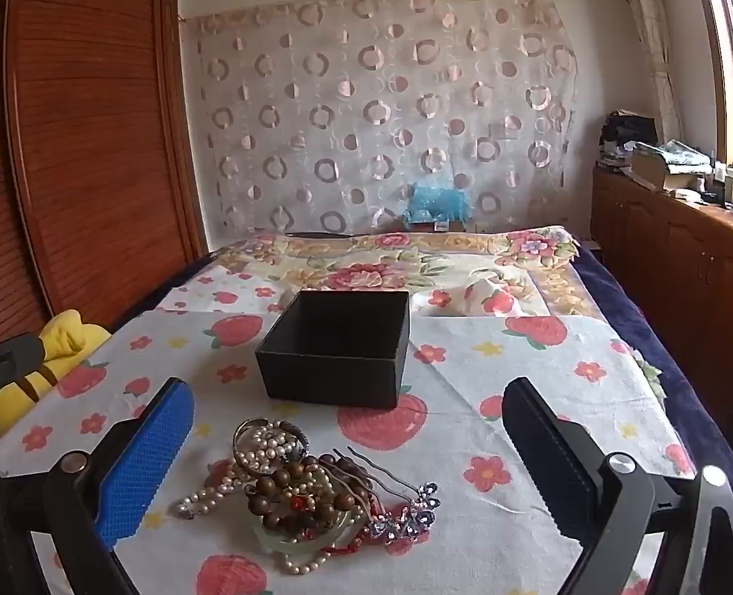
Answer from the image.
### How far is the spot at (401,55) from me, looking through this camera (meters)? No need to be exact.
1.80m

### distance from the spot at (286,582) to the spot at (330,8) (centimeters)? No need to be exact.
237cm

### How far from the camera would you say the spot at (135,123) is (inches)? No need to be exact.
41in

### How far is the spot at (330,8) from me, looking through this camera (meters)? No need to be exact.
1.70m

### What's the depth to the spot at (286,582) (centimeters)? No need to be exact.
19cm

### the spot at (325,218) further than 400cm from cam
No

